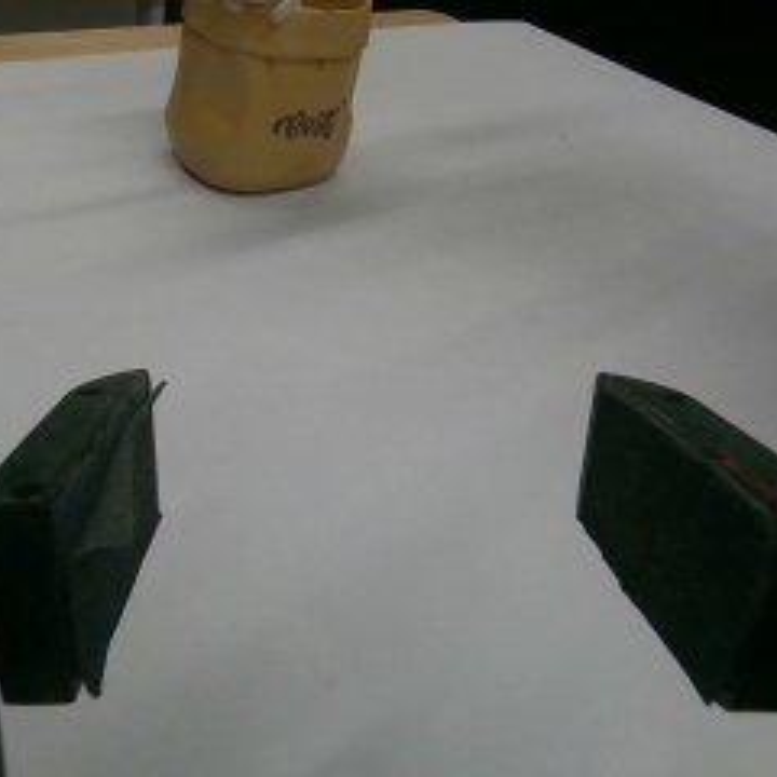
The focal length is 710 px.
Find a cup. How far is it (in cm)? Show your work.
Pixel: (263, 101)
Endpoints: (169, 97), (351, 97)
Size in pixels = 351 - 169 = 182 px
Actual size ~ 7.9 cm
Distance = focal length * actual size / size in pixels = 710 * 7.9 / 182 = 30.8 cm
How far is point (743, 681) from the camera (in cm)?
7.2
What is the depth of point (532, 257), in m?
0.320
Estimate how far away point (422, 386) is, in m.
0.241
